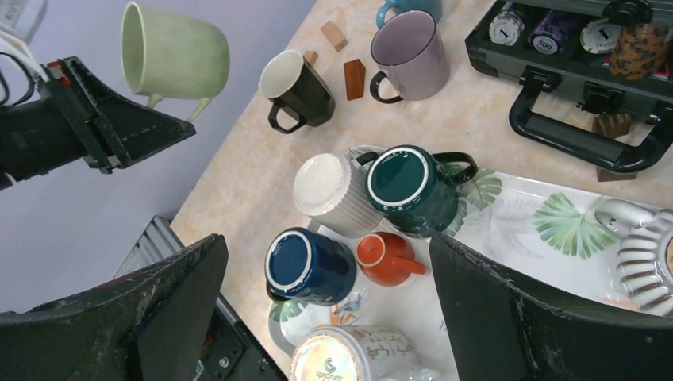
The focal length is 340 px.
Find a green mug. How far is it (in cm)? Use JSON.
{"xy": [171, 51], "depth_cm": 32.5}
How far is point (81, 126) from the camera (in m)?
0.285
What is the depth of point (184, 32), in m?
0.333
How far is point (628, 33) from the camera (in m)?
0.284
